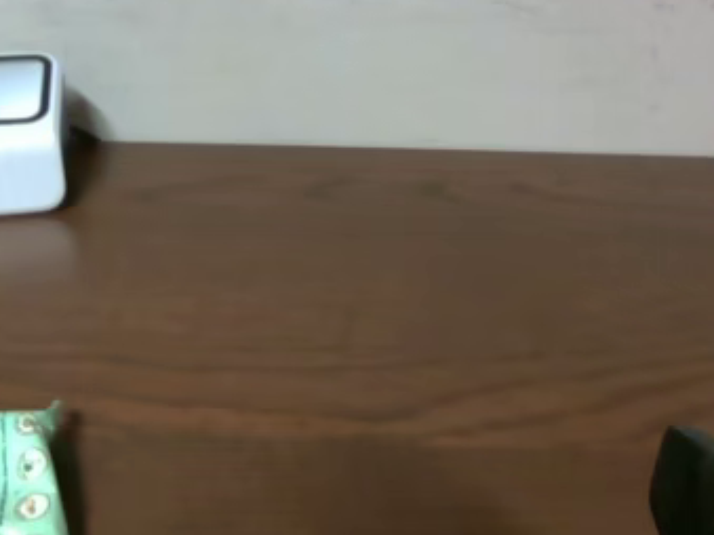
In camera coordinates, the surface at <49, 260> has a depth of 0.430 meters.
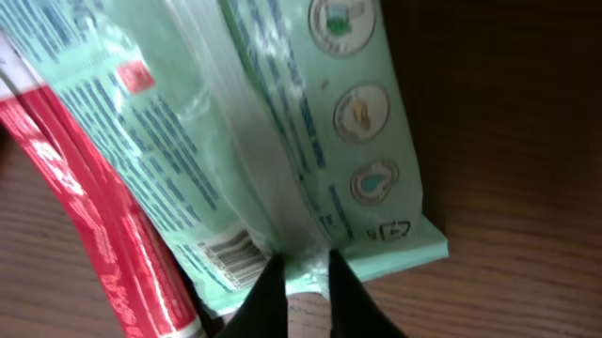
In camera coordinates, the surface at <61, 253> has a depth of 0.107 meters.
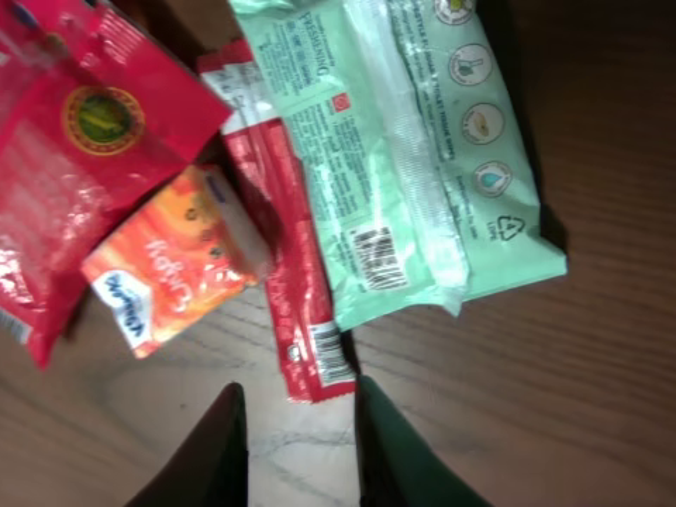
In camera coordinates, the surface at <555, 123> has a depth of 0.168 meters.
